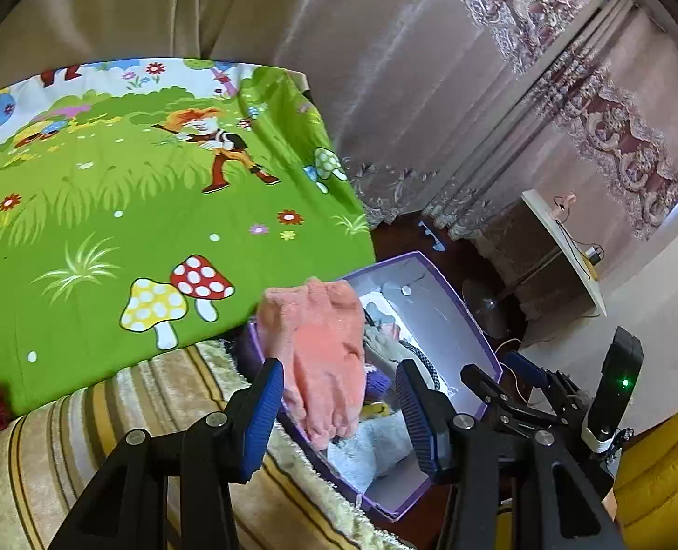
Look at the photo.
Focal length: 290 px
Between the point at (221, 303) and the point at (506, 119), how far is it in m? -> Straight line: 1.63m.
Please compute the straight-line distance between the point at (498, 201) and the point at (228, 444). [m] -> Roughly 1.80m in a straight line.
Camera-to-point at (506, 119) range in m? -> It's about 1.19m away.
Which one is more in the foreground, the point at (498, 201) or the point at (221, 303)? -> The closer one is the point at (221, 303).
